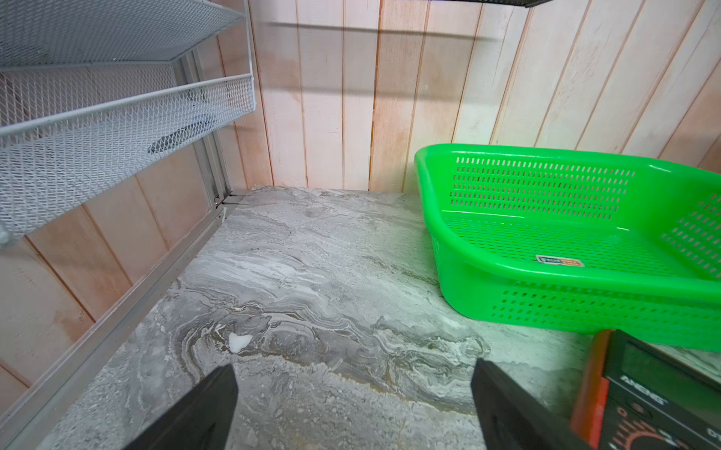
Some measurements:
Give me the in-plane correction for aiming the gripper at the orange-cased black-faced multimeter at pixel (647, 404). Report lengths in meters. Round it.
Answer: right 0.19 m, then down 0.08 m
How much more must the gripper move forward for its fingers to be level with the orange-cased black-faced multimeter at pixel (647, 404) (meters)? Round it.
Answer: 0.04 m
